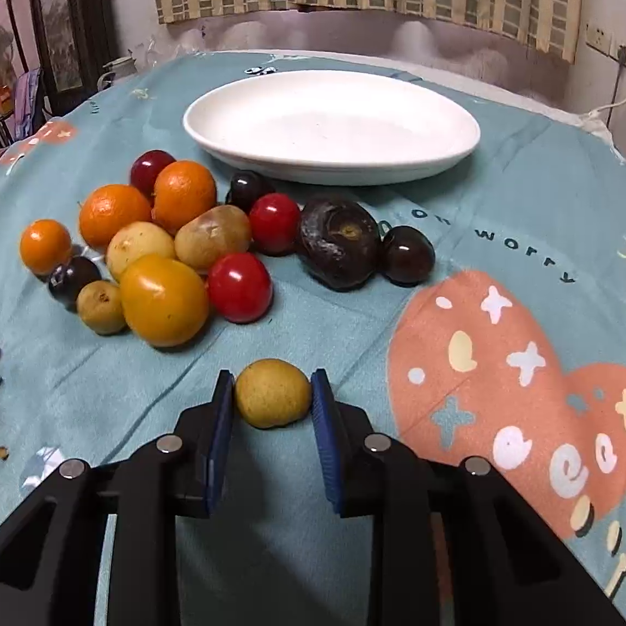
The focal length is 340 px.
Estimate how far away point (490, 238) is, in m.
0.17
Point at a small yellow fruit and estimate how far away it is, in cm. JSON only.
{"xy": [272, 393], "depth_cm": 10.9}
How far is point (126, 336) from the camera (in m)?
0.15
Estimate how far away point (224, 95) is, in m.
0.30
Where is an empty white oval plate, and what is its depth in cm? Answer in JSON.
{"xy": [333, 126], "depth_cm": 27.6}
